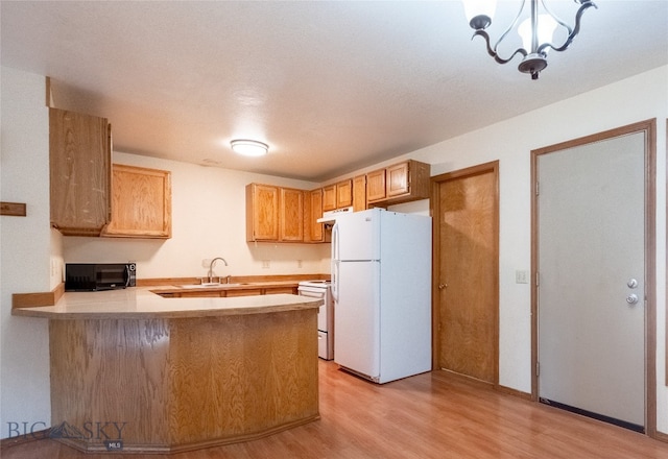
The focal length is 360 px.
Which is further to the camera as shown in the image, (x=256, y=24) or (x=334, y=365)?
(x=334, y=365)

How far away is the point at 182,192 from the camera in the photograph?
4.62m

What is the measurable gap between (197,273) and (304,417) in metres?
2.75

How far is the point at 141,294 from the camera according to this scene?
310 centimetres

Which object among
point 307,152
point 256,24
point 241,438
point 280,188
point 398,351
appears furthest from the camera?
point 280,188

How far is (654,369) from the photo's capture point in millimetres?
2359

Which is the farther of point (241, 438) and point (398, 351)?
point (398, 351)

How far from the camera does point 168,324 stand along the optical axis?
2188 mm

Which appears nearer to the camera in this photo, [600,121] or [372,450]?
[372,450]

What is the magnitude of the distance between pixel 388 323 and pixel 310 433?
1.38 meters

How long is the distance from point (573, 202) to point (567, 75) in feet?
3.13

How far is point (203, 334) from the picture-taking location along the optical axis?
2.25 metres

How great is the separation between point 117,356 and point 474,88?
120 inches

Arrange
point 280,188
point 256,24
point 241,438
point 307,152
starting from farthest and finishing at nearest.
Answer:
1. point 280,188
2. point 307,152
3. point 241,438
4. point 256,24

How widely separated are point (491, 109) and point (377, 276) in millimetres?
1799

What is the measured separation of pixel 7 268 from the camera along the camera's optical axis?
2301 millimetres

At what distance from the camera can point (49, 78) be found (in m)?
2.47

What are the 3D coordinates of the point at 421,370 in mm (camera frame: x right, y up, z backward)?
(920, -1492, -3770)

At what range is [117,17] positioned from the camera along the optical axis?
184 centimetres

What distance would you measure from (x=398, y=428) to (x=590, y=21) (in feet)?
9.04

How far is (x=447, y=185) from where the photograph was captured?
12.8 ft

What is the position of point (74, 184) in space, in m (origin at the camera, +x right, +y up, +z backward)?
(-1.83, 0.32, -2.52)

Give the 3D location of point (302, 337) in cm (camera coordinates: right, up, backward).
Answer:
(-23, -78, -257)
